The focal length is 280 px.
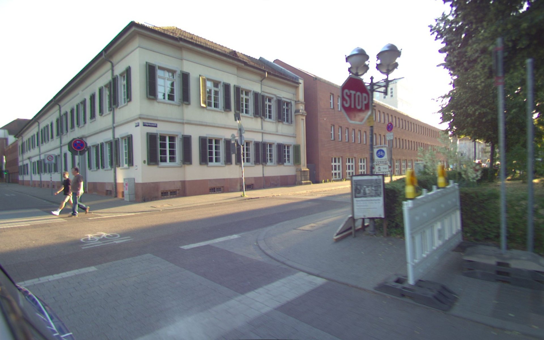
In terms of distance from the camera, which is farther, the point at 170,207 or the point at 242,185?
the point at 242,185

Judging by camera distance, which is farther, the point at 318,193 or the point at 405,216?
the point at 318,193

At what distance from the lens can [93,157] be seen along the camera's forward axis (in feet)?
65.4

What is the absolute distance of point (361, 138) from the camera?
106 feet

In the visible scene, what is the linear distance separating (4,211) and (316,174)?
20901mm

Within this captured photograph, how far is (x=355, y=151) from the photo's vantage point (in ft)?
102

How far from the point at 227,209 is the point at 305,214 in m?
2.96

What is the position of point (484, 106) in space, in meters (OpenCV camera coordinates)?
(12.71, -3.56, 16.56)

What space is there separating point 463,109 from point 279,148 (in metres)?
11.9

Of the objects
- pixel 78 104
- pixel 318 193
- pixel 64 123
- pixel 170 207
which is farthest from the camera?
pixel 64 123

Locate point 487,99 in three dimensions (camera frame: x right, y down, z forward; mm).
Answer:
(12726, -3918, 16361)

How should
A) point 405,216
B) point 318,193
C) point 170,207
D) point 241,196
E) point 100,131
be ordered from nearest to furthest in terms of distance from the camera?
point 405,216
point 170,207
point 241,196
point 318,193
point 100,131

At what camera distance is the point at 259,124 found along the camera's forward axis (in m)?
20.4

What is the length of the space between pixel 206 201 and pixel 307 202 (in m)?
5.01

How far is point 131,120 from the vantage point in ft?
48.0

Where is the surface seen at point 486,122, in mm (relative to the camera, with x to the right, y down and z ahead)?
(12042, -2468, 15557)

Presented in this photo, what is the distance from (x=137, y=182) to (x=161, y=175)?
121 cm

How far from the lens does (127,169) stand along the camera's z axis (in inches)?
599

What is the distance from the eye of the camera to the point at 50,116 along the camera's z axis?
29803 millimetres

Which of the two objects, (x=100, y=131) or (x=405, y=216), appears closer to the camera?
(x=405, y=216)

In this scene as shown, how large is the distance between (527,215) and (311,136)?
21919 mm

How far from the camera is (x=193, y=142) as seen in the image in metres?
16.2

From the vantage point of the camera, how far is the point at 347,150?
29.6 meters
